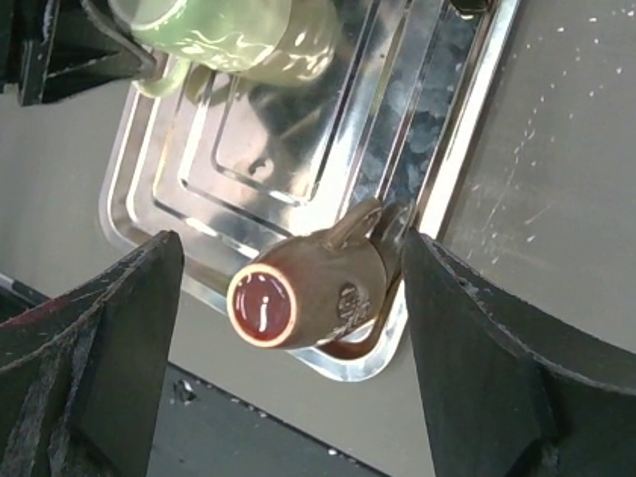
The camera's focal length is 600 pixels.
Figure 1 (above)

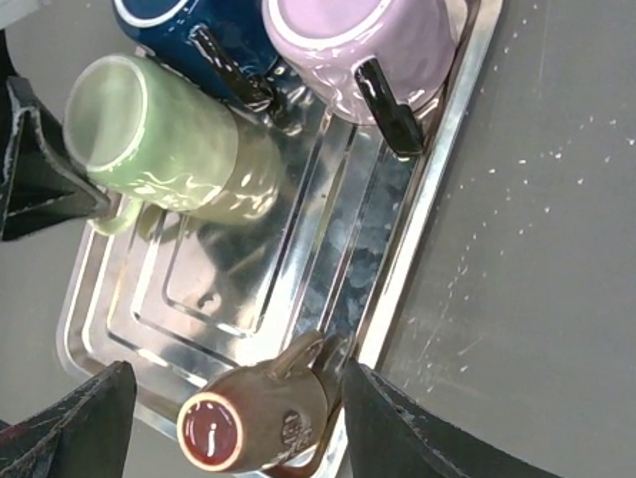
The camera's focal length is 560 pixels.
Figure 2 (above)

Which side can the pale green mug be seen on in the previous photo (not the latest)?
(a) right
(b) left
(b) left
